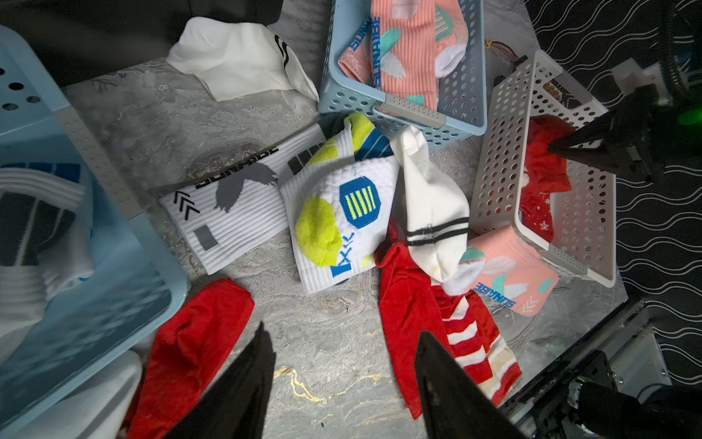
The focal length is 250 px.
1. When you look at this photo, can you tell me which of the two, the surface at (301, 410) or the surface at (124, 379), is positioned farther away from the camera that took it?
the surface at (301, 410)
2. I want to know how far the surface at (299, 229) is from the camera.
243mm
3. What's the range from the camera to the surface at (343, 246)?
243mm
4. What's the extra depth of the surface at (218, 119) beyond the surface at (158, 394)?
89mm
5. Say the depth of the surface at (78, 340).
199mm
6. Tell me how far it is between the surface at (301, 410) and the surface at (343, 246).
166mm
